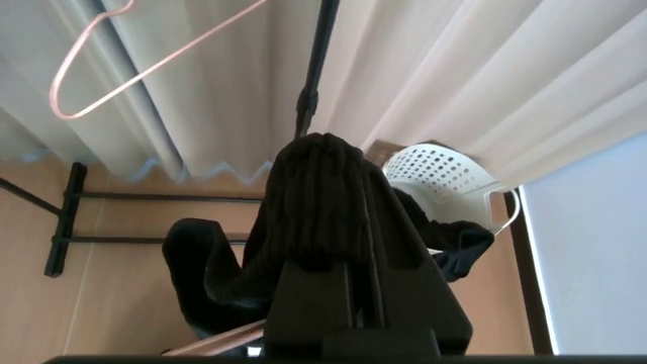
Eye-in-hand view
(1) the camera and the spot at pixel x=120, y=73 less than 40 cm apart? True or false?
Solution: False.
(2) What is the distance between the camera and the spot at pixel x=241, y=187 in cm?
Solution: 133.6 cm.
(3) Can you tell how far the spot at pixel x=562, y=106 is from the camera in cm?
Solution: 86.7 cm.
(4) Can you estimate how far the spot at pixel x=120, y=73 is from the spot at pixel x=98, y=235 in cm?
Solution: 72.5 cm.
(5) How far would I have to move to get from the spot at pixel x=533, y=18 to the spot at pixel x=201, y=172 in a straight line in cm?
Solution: 111.9 cm.
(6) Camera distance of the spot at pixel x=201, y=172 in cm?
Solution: 127.2 cm.
